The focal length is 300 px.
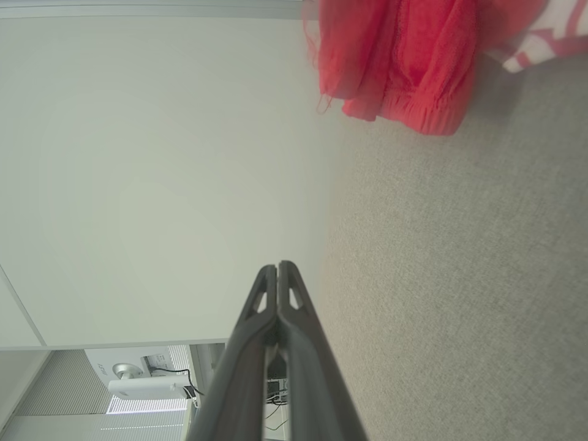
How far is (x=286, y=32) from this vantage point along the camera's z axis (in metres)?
0.679

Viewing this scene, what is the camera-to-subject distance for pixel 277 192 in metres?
0.834

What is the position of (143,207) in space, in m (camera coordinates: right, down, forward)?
(-0.398, -0.035, 0.780)

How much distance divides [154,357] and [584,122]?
1448 millimetres

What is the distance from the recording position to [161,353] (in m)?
1.209

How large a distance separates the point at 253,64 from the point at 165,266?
23.33 inches

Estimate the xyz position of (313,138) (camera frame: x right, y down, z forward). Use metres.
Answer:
(0.047, -0.207, 0.784)

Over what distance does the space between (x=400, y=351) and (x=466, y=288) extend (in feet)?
0.319

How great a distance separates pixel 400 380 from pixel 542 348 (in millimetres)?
134

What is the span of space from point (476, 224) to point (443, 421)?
5.43 inches

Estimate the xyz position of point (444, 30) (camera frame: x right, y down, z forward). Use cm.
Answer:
(6.3, -8.0, 13.5)

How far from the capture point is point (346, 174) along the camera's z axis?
38.4cm

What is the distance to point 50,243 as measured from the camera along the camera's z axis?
748 mm

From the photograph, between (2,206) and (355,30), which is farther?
(2,206)

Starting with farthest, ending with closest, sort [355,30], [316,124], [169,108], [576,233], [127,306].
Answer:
[127,306], [316,124], [169,108], [355,30], [576,233]

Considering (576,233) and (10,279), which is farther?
(10,279)

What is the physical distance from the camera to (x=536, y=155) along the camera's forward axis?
14.3 cm

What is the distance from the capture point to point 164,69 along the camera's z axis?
0.637 metres

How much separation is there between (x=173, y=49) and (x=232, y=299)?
2.318ft

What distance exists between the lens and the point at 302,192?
0.846 metres

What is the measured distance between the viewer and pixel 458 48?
0.136 m

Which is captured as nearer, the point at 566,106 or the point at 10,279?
the point at 566,106

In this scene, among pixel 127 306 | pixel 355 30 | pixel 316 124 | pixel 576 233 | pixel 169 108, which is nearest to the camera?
pixel 576 233
